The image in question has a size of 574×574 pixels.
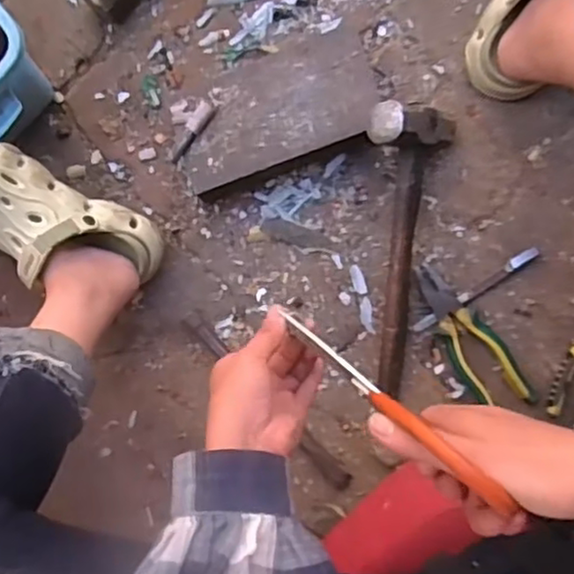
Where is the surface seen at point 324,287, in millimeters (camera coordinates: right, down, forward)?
(39, 2, 790)

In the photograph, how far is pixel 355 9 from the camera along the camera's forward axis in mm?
790

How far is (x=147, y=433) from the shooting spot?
79.5 cm

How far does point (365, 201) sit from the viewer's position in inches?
30.96

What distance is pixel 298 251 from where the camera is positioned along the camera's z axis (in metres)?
0.789

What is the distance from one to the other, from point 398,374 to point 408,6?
41.3 centimetres

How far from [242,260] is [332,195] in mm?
129

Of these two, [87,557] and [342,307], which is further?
[342,307]

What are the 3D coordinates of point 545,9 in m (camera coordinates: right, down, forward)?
(0.232, -0.255, 0.670)

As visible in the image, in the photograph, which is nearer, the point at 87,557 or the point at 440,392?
the point at 87,557

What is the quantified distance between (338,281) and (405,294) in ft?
0.263

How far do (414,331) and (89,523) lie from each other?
1.499 ft

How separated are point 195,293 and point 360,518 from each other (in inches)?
12.57

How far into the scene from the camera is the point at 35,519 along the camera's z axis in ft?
1.434

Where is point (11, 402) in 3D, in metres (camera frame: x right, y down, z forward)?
(-0.234, 0.098, 0.522)

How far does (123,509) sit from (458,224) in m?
0.519

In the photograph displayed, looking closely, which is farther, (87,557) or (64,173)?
(64,173)

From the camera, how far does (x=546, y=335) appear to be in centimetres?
77.3

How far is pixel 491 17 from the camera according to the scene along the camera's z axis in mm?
723

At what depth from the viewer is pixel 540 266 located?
0.777 meters

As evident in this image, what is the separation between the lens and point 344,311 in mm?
793
